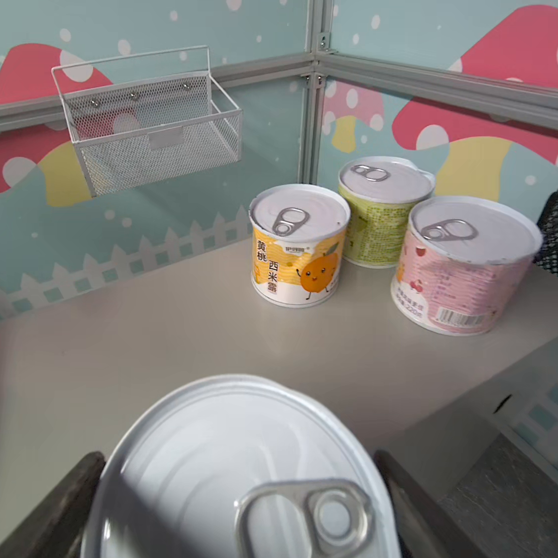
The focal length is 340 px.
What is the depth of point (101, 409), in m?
0.213
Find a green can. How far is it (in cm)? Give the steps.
Location: (383, 183)
Edge pixels: (387, 156), (387, 267)
Size in pixels = 267 - 156 = 111 px
Real size: about 9.5 cm
Depth = focal length * real size / size in pixels = 340 * 9.5 / 111 = 29.1 cm
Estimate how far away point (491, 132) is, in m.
0.458
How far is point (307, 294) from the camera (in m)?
0.257
